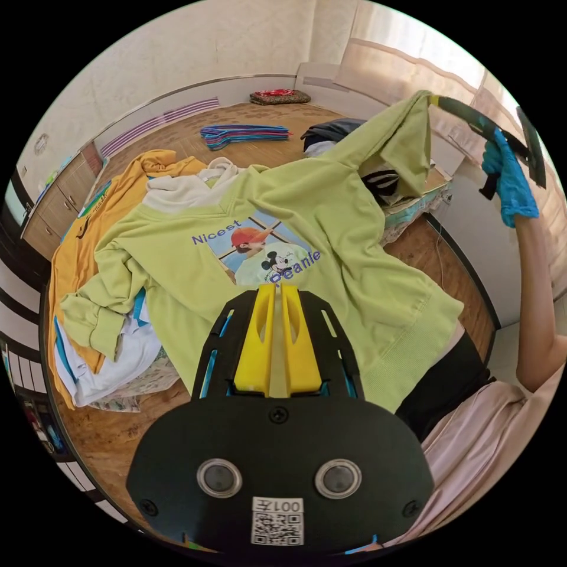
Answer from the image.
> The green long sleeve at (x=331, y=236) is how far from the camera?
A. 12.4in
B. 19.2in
A
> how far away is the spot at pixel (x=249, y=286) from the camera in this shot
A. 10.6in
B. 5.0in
A
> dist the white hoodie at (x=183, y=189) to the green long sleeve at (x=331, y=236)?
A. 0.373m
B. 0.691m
A
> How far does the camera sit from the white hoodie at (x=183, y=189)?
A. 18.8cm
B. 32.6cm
B
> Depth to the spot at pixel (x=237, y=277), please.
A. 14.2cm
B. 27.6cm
B
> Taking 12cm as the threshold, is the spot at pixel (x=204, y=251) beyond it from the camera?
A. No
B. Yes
B
